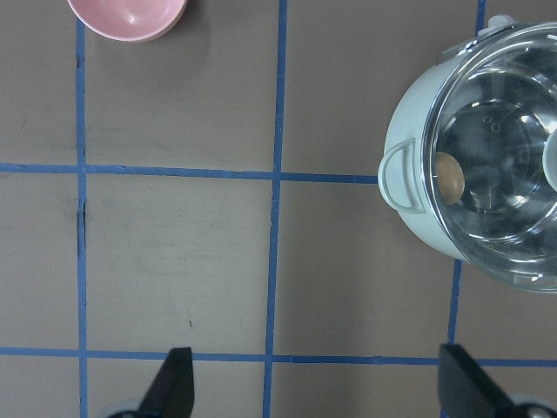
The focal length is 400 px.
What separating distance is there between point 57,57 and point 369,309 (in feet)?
1.63

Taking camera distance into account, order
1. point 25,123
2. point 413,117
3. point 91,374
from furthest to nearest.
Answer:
point 91,374
point 25,123
point 413,117

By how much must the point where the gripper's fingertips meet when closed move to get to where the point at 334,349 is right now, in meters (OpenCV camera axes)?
(0.057, 0.128, 0.369)

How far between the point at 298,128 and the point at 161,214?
20.3 cm

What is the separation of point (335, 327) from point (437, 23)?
40.4 centimetres

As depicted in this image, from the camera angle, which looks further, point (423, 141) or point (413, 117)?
point (413, 117)

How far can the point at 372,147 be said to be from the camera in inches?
19.90

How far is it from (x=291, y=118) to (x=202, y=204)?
154 millimetres

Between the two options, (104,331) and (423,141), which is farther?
(104,331)

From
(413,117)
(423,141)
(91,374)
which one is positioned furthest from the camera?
(91,374)

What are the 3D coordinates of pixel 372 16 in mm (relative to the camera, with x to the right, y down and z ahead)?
(110, -234, 489)

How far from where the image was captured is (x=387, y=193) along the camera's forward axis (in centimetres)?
40.0

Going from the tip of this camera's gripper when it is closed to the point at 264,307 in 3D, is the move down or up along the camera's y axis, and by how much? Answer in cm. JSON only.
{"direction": "down", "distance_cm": 7.1}

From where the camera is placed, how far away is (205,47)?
486 millimetres

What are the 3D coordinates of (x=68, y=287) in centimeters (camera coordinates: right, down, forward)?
(-27.2, 10.1, 51.0)

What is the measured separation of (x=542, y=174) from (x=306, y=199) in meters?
0.28

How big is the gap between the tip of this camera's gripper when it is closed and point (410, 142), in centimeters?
28.3

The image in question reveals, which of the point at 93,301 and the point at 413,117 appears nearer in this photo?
the point at 413,117

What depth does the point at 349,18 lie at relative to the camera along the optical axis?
48.9 centimetres

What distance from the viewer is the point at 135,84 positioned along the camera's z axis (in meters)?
0.49

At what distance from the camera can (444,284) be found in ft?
1.73

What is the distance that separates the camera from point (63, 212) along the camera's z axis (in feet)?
1.64

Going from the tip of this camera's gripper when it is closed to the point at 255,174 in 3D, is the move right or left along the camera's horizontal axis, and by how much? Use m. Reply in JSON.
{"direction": "left", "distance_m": 0.046}

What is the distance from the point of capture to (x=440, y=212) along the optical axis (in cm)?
37.8

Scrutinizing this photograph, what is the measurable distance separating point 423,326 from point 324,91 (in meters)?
0.33

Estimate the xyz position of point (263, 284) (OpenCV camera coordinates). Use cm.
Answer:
(-2.5, 9.8, 51.8)

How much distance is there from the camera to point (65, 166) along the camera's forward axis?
19.50 inches
